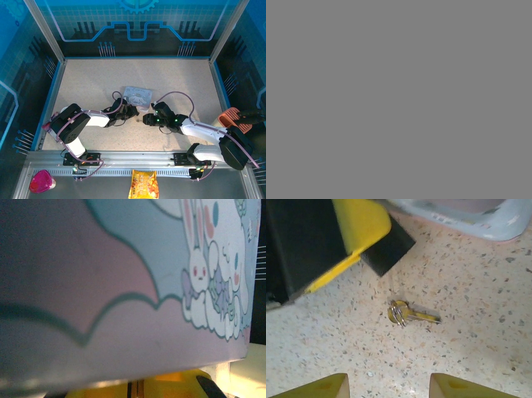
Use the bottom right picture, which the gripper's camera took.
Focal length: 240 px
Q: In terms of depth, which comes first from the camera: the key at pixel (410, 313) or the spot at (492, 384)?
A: It looks like the spot at (492, 384) is nearer.
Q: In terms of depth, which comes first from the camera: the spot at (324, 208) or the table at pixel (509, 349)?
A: It looks like the spot at (324, 208) is nearer.
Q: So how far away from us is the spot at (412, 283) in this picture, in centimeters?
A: It's 17.2 centimeters away.
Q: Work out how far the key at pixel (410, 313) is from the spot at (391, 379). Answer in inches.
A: The distance is about 2.0 inches.
